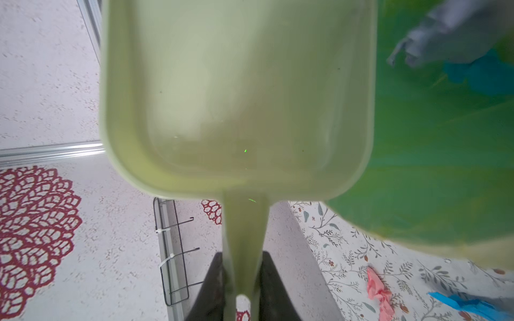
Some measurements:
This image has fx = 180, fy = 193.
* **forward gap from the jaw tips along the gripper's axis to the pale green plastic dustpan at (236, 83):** 3 cm
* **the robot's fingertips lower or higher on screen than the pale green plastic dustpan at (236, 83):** lower
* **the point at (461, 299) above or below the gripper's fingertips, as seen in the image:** below
